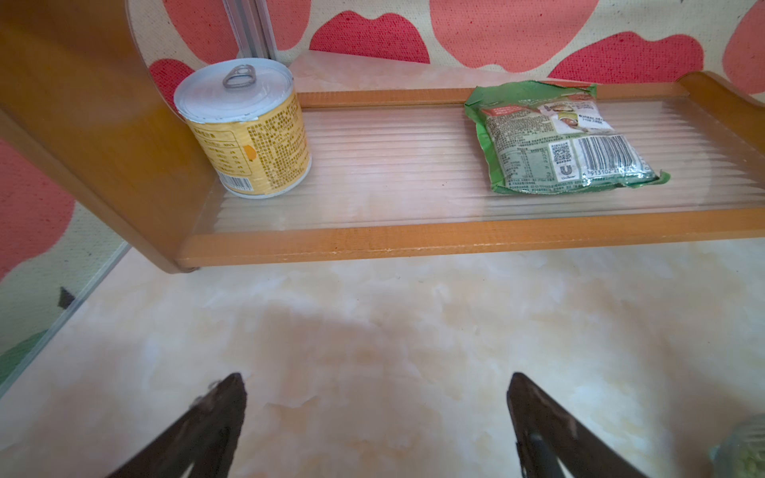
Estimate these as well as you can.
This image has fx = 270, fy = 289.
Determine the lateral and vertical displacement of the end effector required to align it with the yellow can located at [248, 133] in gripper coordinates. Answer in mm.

81 mm to the left; 65 mm up

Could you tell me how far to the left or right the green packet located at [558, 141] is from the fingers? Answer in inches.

5.4 in to the right

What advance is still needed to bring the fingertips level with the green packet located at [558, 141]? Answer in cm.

14.7 cm

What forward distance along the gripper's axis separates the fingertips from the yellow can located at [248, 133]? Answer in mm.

113 mm

